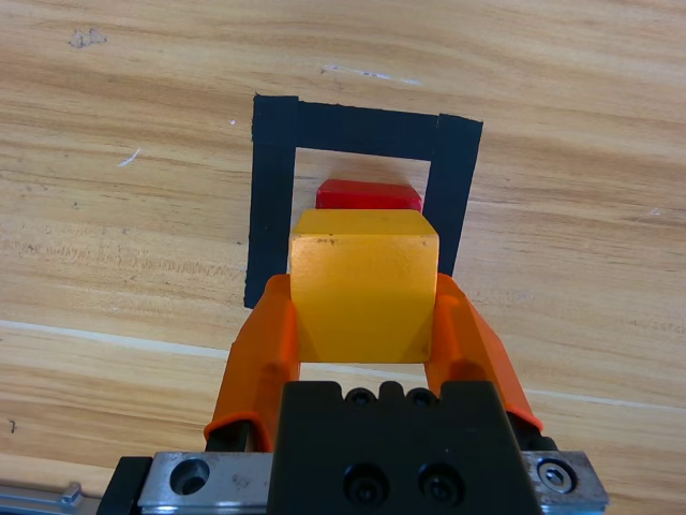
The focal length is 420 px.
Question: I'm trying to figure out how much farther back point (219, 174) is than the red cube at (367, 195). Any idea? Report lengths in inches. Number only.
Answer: 1.2

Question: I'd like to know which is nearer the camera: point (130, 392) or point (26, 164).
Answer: point (26, 164)

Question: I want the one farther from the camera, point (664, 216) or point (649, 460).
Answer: point (649, 460)

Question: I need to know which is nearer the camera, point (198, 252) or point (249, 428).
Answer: point (249, 428)

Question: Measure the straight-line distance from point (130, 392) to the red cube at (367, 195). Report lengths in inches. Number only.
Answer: 7.0

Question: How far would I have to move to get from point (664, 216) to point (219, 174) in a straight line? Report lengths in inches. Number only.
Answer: 8.2

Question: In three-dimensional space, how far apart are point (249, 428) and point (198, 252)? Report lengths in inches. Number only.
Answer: 5.5

